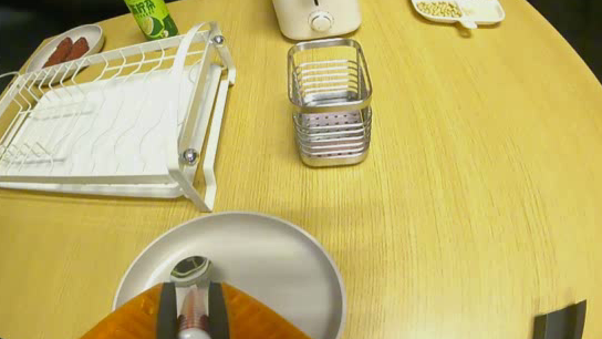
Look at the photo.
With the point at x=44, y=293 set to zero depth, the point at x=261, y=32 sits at twenty-two centimetres.
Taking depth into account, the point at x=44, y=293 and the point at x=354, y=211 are thirty-four centimetres apart.
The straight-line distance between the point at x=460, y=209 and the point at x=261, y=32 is forty-one centimetres.
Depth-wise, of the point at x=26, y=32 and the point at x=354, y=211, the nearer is the point at x=354, y=211.
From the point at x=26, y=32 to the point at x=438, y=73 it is ninety-nine centimetres.
